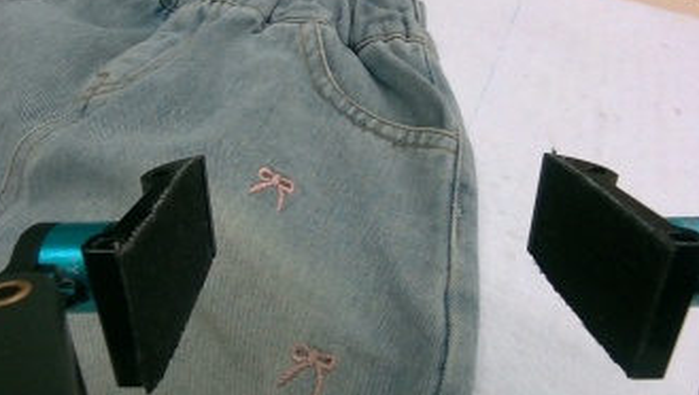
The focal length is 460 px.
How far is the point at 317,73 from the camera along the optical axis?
0.715 ft

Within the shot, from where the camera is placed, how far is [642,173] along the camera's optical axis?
22.2cm

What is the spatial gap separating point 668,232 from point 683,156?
0.189 meters

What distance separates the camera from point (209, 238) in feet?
0.350

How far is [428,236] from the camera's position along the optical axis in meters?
0.174

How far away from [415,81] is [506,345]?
119mm

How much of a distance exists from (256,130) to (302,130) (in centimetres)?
2.0

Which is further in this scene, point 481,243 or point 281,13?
point 281,13

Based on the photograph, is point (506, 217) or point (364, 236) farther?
point (506, 217)

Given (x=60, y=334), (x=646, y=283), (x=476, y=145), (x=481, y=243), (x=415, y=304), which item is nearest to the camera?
(x=60, y=334)

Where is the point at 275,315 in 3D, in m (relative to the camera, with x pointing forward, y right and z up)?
(0.157, -0.026, -0.041)

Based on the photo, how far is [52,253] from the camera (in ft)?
0.245

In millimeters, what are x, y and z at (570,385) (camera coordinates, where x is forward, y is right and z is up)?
(157, 75, -64)

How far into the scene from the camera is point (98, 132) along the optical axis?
0.187m

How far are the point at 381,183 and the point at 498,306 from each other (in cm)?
6.5

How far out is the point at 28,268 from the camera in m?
0.074

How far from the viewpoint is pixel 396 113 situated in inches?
8.25

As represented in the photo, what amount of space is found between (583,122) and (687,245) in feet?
0.611

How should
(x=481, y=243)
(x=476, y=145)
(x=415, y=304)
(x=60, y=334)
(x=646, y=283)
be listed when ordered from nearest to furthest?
(x=60, y=334) → (x=646, y=283) → (x=415, y=304) → (x=481, y=243) → (x=476, y=145)

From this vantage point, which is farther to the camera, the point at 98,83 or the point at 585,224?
the point at 98,83

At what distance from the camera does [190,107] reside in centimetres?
20.1

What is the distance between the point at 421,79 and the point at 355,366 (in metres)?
0.129

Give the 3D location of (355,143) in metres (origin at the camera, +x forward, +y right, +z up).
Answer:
(0.197, 0.003, 0.023)
